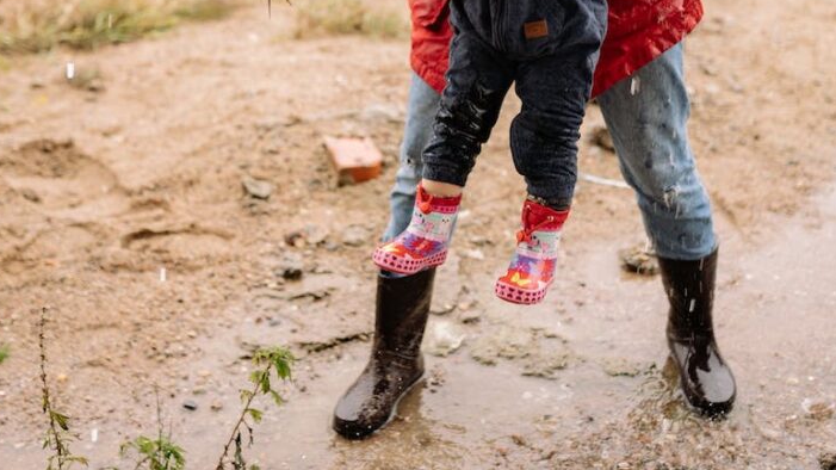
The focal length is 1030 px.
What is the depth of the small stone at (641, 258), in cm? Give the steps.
Endpoints: (620, 262), (657, 262)
Physical size ≈ 11.8 cm
Apparent size = 657 − 620 = 37 px
Distance = focal length × physical size ÷ apparent size = 1030 × 11.8 ÷ 37 = 328.5 cm
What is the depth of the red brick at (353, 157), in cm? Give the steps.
Endpoints: (328, 160), (383, 160)
Physical size ≈ 19.8 cm
Apparent size = 383 − 328 = 55 px
Distance = focal length × physical size ÷ apparent size = 1030 × 19.8 ÷ 55 = 370.8 cm
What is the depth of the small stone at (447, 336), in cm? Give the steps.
Endpoints: (425, 336), (465, 336)
Physical size ≈ 11.6 cm
Apparent size = 465 − 425 = 40 px
Distance = focal length × physical size ÷ apparent size = 1030 × 11.6 ÷ 40 = 298.7 cm
